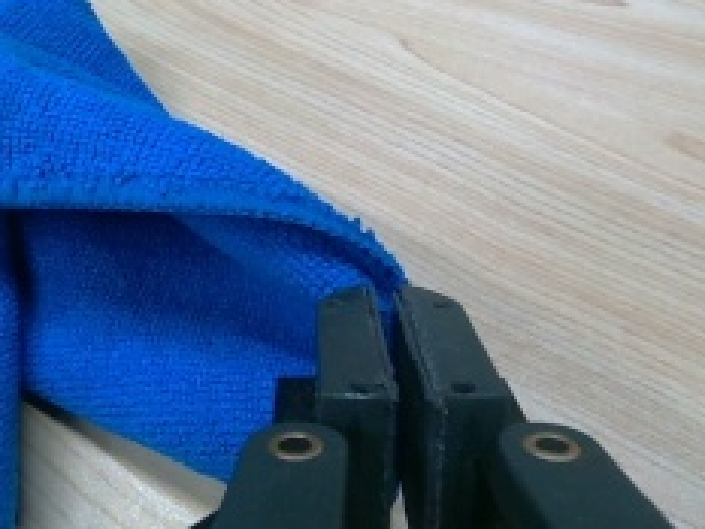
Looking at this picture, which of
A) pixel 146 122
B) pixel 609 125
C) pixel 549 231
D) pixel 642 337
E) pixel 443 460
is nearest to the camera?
pixel 443 460

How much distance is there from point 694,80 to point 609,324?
93 millimetres

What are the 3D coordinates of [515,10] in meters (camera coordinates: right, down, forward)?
(0.056, -0.087, 0.232)

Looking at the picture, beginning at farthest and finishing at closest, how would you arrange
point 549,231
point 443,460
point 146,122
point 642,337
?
1. point 549,231
2. point 642,337
3. point 146,122
4. point 443,460

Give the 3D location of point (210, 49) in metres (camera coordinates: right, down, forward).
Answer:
(-0.051, -0.076, 0.235)

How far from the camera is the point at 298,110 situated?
0.695 ft

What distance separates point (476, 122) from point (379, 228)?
4.9 cm

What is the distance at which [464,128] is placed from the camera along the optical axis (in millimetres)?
201

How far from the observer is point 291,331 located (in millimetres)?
135

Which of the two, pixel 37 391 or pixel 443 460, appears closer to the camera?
pixel 443 460

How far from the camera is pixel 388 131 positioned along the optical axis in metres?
0.203

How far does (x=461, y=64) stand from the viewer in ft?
0.714

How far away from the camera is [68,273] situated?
0.508ft

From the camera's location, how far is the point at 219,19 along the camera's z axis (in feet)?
0.803

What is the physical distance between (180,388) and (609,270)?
10.9 cm

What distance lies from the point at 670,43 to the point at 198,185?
0.172 metres

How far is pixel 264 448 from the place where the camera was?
0.224ft

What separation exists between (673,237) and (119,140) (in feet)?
0.445

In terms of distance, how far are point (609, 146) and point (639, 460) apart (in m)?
0.093

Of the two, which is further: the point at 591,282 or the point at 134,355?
the point at 591,282

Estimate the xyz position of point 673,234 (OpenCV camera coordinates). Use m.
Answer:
(0.082, -0.008, 0.172)

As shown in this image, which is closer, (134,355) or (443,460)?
(443,460)

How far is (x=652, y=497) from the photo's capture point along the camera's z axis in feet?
0.442
